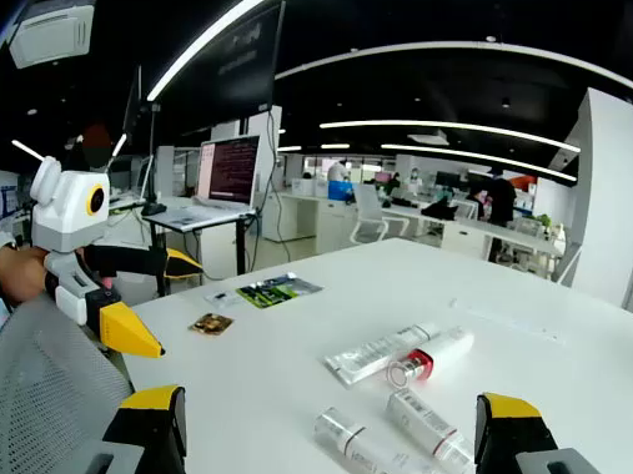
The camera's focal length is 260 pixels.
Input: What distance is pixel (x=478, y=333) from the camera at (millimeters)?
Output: About 403 millimetres
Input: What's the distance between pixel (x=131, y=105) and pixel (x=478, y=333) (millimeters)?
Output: About 1641 millimetres
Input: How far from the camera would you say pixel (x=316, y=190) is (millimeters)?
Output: About 3460 millimetres
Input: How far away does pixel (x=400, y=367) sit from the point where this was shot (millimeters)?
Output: About 285 millimetres
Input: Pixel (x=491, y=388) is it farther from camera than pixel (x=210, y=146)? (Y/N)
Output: N
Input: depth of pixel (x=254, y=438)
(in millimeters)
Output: About 195 millimetres
